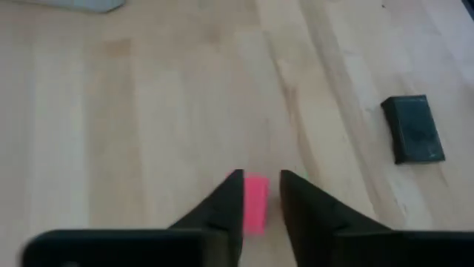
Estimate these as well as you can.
Imagine wiping the image blank with a sideways stroke beginning at the left border. Does the black block at 417,144 vanish ahead of the centre point? no
Which has fewer pixel columns between it and the image's left edge: the pink block at 255,182 or the black block at 417,144? the pink block
